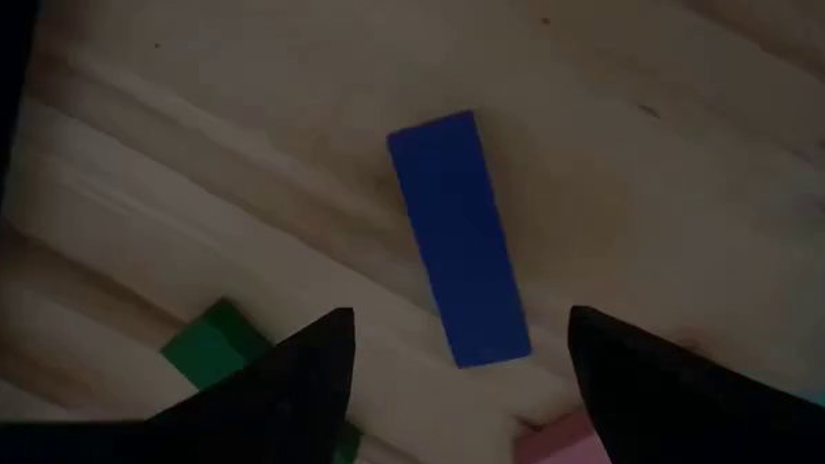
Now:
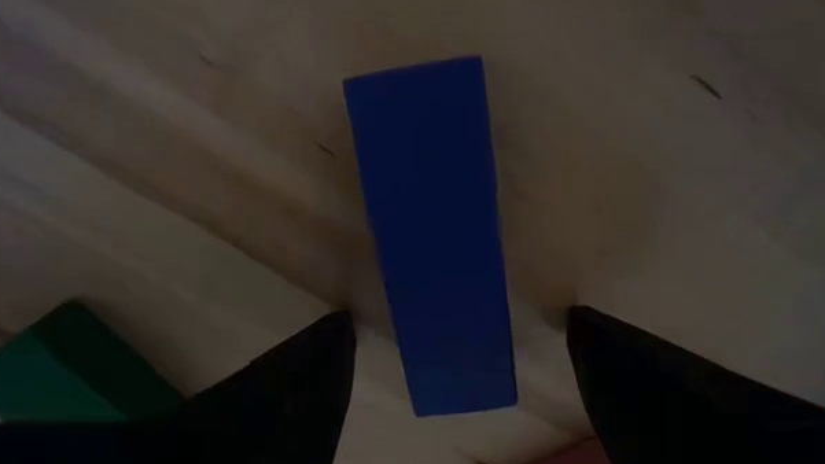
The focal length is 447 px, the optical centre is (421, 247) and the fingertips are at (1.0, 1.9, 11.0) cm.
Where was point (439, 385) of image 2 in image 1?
[474, 342]
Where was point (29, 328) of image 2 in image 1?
[197, 319]
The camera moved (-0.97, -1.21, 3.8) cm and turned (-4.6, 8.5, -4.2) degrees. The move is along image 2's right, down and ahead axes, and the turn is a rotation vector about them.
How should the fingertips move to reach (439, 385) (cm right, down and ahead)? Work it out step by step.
Same point in image 1: (474, 342)
Lens distortion: small
Corrected for the turn = (474, 342) rotated by (4.6, -8.5, 4.2) degrees = (402, 306)
Disparity in y = 306 - 385 = -79 px
Pixels from centre = 306 - 247 = 59 px
Depth = (focal length * move down - pixels from centre * move ahead) / disparity = (447 * (-1.21) - 59 * 3.8) / (-79) = (-540.87 - 224.2) / (-79) = -765.07 / (-79) = 9.7 cm
Right of the camera = (x - centre x) * depth / focal length = (439 - 421) * 9.7 / 447 = 0.4 cm
Down from the camera = (y - centre y) * depth / focal length = (385 - 247) * 9.7 / 447 = 3.0 cm
Offset = (right, down, depth) - fingertips = (0.4, 3.0, 9.7) - (1.0, 1.9, 11.0) = (-0.6, 1.1, -1.3) cm
Would closing now pinch that exact spot? yes
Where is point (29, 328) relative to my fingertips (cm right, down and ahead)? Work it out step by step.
Same point in image 1: (197, 319)
Lens distortion: small
Corrected for the turn = (197, 319) rotated by (4.6, -8.5, 4.2) degrees = (105, 267)
Disparity in x = 105 - 29 = 76 px
Pixels from centre = 105 - 421 = -316 px
Depth = (focal length * move right - pixels from centre * move ahead) / disparity = (447 * (-0.97) - (-316) * 3.8) / 76 = (-433.59 - (-1200.8)) / 76 = 767.21 / 76 = 10.1 cm
Right of the camera: about -9.0 cm
Down from the camera: about 1.9 cm
Offset = (right, down, depth) - fingertips = (-9.0, 1.9, 10.1) - (1.0, 1.9, 11.0) = (-10.0, 0.0, -0.9) cm
Would closing now pinch that exact spot? no
